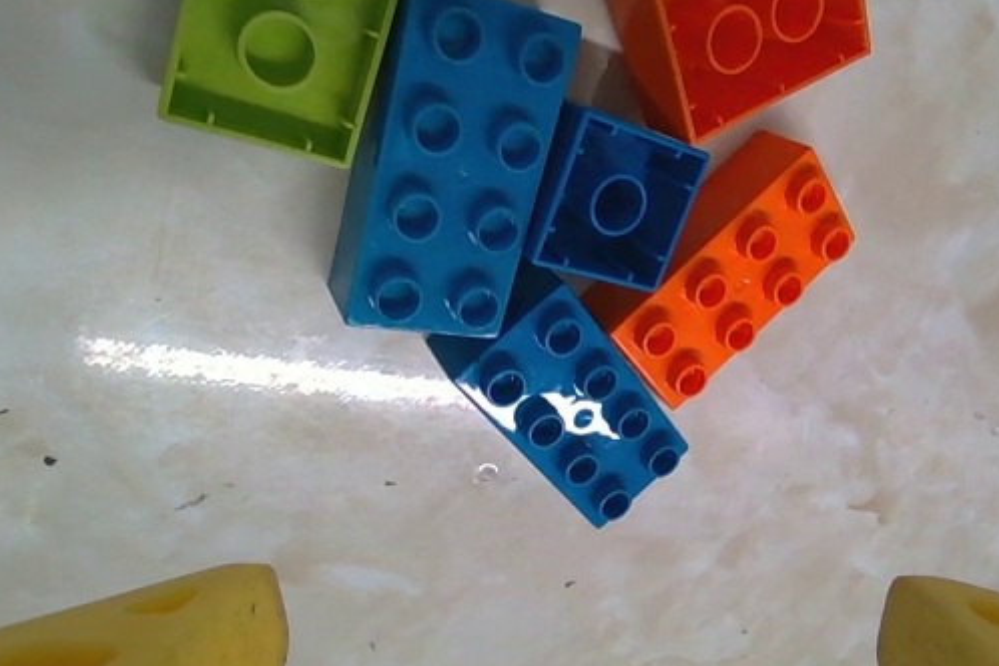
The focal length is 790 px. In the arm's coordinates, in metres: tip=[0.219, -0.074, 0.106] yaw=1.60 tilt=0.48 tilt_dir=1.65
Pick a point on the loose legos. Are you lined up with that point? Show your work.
Loose legos: at (550, 233)
Spot straight below the gripper: (380, 315)
Gap right in the picture ≈ 0.032 m
Gap up in the picture ≈ 0.020 m
Picture right, in the arm's axes = (cos(yaw), sin(yaw)) = (cos(1.60), sin(1.60)) = (-0.029, 1.000)
Picture up, in the arm's axes = (-sin(yaw), cos(yaw)) = (-1.000, -0.029)
Move = gap right × picture right + gap up × picture up = 0.032 × (-0.029, 1.000) + 0.020 × (-1.000, -0.029) = (-0.021, 0.031) m
Target = tip + move = (0.219, -0.074) + (-0.021, 0.031) = (0.198, -0.043) m
Length of the move = √((-0.021)² + 0.031²) = 0.037 m
Lined up (within 0.02 m)? 0.037 ≥ 0.02, so no
